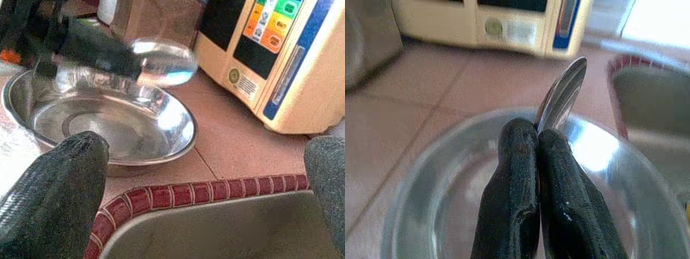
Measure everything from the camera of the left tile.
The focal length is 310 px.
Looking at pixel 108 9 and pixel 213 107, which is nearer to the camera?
pixel 213 107

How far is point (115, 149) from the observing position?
0.930ft

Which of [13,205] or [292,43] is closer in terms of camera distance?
[13,205]

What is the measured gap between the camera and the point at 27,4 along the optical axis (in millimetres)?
197

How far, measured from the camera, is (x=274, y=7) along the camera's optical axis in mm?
358

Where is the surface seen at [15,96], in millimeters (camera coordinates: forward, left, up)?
(254, 127, 27)

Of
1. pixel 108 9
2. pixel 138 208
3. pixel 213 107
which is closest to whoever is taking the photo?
pixel 138 208

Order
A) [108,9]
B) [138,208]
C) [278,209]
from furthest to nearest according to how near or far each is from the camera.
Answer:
[108,9] > [278,209] > [138,208]

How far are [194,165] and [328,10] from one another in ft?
0.685

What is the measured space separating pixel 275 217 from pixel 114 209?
20.4 centimetres

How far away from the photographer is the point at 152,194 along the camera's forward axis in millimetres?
251

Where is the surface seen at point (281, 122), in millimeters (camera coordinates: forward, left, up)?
(358, -130, 9)

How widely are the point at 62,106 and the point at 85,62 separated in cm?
7.2

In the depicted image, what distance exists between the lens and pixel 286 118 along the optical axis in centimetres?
35.5

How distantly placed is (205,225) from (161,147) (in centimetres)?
8.7

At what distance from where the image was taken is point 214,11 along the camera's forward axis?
0.461 m

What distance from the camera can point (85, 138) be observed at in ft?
0.298

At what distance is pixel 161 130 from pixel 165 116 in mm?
19

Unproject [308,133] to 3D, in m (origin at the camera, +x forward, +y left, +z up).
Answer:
(0.426, -0.195, -0.005)

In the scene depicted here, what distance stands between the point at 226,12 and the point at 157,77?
0.675ft

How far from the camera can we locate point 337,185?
3.06 inches

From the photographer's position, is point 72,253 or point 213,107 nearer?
point 72,253

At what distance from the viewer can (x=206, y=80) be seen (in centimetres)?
49.9
